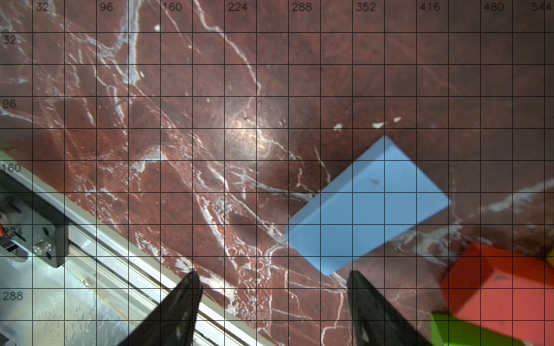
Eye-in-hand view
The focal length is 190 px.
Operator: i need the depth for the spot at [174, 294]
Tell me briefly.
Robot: I'd estimate 8 centimeters.
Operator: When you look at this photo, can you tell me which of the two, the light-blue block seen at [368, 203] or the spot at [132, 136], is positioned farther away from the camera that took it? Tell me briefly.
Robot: The spot at [132, 136] is the farther one.
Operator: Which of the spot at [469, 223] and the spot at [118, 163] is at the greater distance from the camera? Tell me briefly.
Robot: The spot at [118, 163] sits farther back.
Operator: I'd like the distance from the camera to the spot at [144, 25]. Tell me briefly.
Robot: The spot at [144, 25] sits about 9 centimeters away.
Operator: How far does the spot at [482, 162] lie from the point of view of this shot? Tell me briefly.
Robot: The camera is 7 centimeters from the spot at [482, 162].
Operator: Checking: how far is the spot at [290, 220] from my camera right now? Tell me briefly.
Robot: I'd estimate 10 centimeters.
